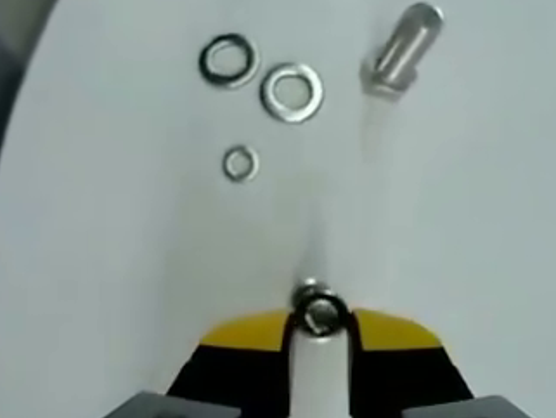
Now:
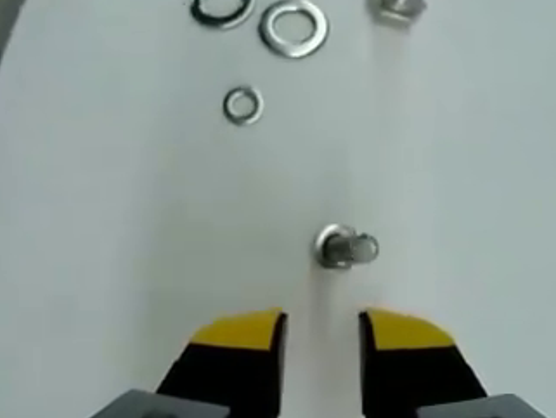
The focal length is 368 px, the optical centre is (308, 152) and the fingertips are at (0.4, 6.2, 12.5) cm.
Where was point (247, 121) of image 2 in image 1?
[243, 179]
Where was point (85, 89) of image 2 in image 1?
[100, 129]
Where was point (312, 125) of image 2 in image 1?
[300, 187]
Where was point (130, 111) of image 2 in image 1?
[141, 156]
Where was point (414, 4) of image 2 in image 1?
[406, 77]
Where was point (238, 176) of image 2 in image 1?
[232, 225]
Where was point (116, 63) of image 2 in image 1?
[129, 108]
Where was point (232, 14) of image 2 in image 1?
[237, 74]
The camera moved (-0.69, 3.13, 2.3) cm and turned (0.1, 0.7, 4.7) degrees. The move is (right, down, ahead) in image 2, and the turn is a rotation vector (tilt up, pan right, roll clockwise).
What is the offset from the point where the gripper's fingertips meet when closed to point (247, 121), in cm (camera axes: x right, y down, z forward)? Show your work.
Same point in image 1: (243, 179)
Lens distortion: small
Corrected for the turn = (243, 179) rotated by (-0.1, -0.7, -4.7) degrees = (241, 185)
Shift in y = 185 − 121 = 64 px
Pixels from centre = 185 − 152 = 33 px
Depth = (focal length × move down − pixels from centre × move ahead) / shift = (368 × 3.13 − 33 × 2.3) / 64 = (1151.84 − 75.9) / 64 = 1075.94 / 64 = 16.8 cm
Right of the camera = (x − centre x) × depth / focal length = (247 − 308) × 16.8 / 368 = -2.8 cm
Down from the camera = (y − centre y) × depth / focal length = (121 − 152) × 16.8 / 368 = -1.4 cm
Offset = (right, down, depth) − fingertips = (-2.8, -1.4, 16.8) − (0.4, 6.2, 12.5) = (-3.2, -7.6, 4.3) cm
Would the fingertips close on that exact spot? no
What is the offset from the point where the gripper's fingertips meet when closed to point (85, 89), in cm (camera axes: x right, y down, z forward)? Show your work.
Same point in image 1: (100, 129)
Lens distortion: too large to triangulate
Depth by eye ≈ 16.5 cm
Right of the camera ≈ -11.6 cm
Down from the camera ≈ -3.3 cm
Offset = (right, down, depth) − fingertips = (-11.6, -3.3, 16.5) − (0.4, 6.2, 12.5) = (-12.0, -9.5, 4.0) cm
Would the fingertips close on that exact spot? no
